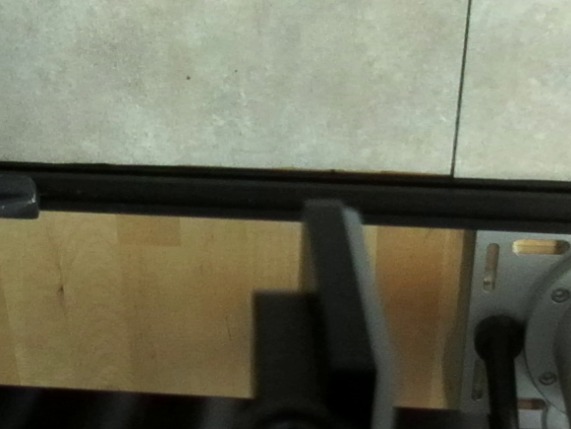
Relative to the camera, the spot at (319, 9) sits at a depth of 501 millimeters.
Between the spot at (462, 33) and the spot at (530, 378), the greater distance from the camera belongs to the spot at (530, 378).
Given the spot at (198, 151) and the spot at (355, 319), the farther one from the lens is the spot at (198, 151).
The picture puts the spot at (103, 172) at a depth of 549 millimeters.
